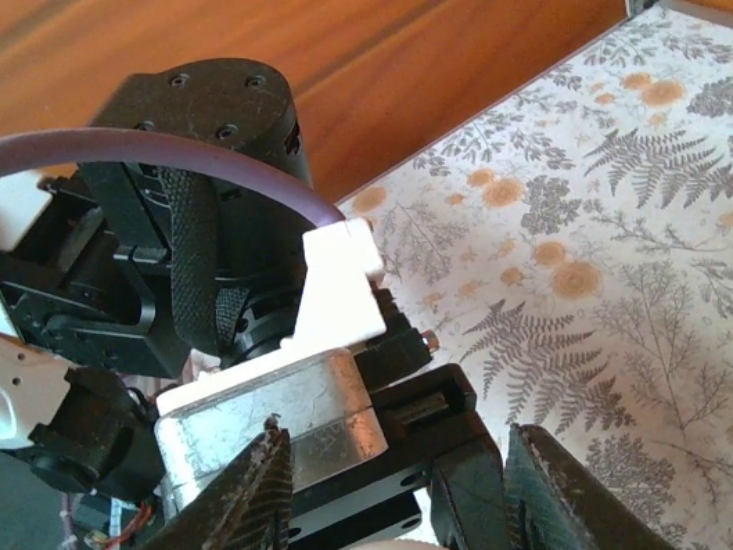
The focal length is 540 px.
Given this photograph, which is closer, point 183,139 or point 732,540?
point 183,139

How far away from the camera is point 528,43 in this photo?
71.4cm

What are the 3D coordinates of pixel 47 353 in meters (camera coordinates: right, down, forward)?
(-0.245, 0.061, 0.421)

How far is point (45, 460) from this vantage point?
41.4 centimetres

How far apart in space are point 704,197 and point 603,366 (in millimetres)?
183

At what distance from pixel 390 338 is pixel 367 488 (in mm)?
60

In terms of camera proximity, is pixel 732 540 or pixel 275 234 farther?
pixel 732 540

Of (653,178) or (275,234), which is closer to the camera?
(275,234)

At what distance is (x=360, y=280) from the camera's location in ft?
0.402

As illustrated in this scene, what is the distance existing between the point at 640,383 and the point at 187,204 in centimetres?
34.2

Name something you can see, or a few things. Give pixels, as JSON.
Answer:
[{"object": "purple cable", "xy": [79, 153]}]

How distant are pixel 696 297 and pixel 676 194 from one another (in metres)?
0.112

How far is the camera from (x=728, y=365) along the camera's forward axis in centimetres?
35.6

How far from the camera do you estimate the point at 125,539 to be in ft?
1.582

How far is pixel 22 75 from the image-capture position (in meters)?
0.560

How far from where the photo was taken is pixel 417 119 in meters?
0.729

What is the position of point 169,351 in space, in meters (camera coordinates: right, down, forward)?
(-0.085, 0.033, 0.236)

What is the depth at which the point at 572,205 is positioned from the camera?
1.675 ft
